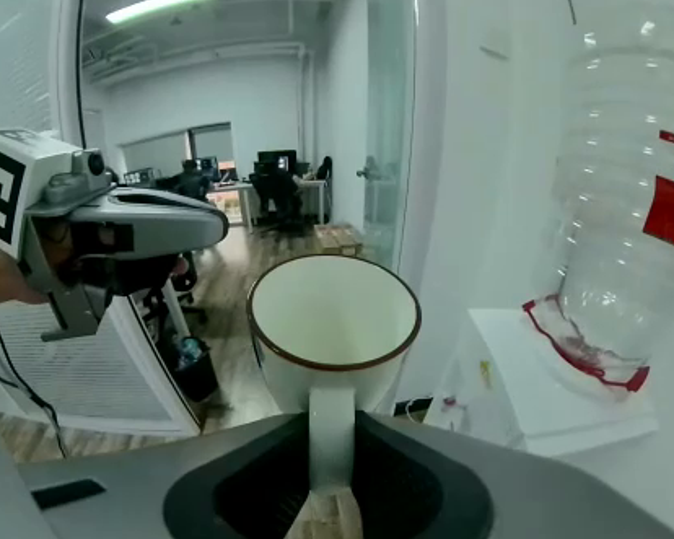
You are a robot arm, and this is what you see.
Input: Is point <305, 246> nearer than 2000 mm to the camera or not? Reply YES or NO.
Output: NO
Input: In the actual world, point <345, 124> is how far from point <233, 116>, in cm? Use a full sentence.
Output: Between point <345, 124> and point <233, 116>, the distance is 227.9 cm.
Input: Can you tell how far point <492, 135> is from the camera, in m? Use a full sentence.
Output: Seen from the camera, point <492, 135> lies at a depth of 0.588 m.
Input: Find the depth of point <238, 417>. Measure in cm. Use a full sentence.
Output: The estimated depth of point <238, 417> from the camera is 105.8 cm.
